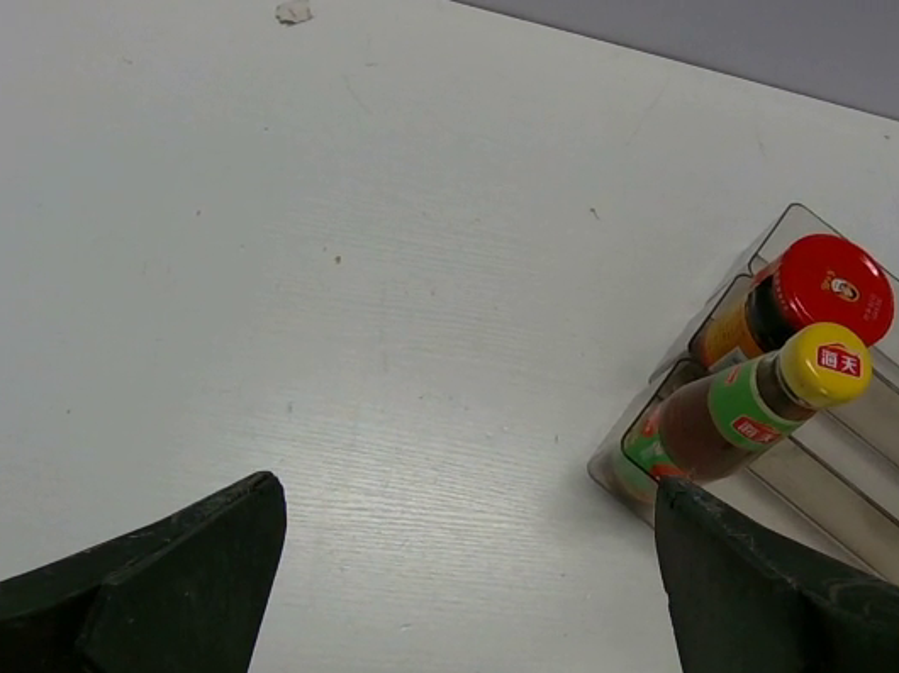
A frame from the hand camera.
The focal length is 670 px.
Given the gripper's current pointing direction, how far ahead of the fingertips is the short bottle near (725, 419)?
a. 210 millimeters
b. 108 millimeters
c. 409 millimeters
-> b.
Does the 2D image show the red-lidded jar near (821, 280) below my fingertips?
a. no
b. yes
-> a.
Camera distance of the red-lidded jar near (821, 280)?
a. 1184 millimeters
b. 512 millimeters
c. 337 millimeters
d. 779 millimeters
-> c.
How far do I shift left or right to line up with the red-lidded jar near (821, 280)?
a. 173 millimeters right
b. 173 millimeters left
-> a.
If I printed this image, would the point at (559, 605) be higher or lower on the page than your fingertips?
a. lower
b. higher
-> a.
